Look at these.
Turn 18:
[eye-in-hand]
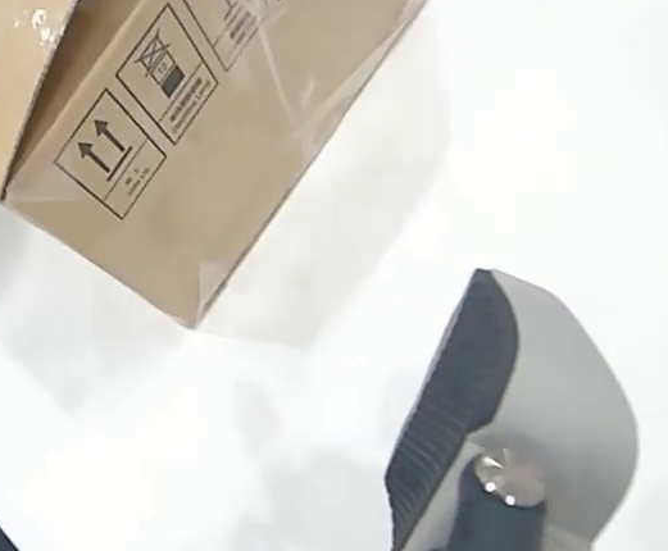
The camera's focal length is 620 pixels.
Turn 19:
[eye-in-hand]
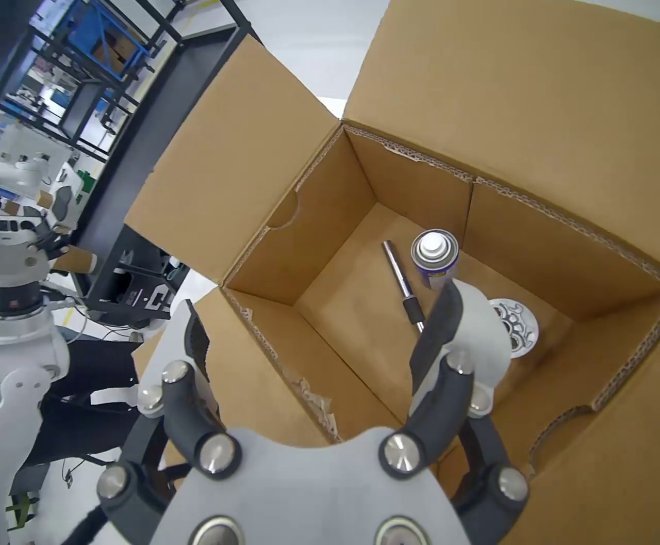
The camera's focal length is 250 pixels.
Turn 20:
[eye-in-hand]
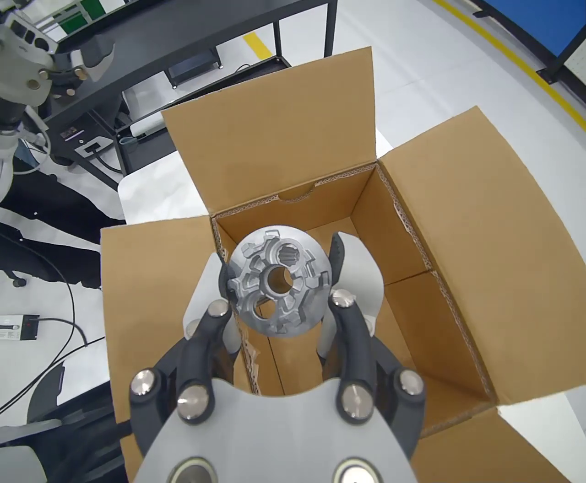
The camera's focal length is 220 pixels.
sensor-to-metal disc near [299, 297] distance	113 mm
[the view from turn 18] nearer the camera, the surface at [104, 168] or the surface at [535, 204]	the surface at [104, 168]
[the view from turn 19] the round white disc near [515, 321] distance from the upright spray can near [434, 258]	98 mm
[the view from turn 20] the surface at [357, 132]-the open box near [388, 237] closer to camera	the surface at [357, 132]
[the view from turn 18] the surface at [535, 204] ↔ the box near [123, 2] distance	211 mm
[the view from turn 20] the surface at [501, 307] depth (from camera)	207 mm
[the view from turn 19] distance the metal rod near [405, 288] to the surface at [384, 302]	38 mm
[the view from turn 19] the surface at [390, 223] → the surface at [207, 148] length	262 mm
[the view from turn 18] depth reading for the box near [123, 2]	217 mm
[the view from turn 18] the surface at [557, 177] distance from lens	322 mm
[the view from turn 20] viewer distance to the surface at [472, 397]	230 mm
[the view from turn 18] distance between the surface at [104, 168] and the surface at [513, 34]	235 mm
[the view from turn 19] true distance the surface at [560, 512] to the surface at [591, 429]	49 mm
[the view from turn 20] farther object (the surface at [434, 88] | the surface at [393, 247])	the surface at [434, 88]
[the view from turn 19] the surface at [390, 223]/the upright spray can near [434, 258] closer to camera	the upright spray can near [434, 258]
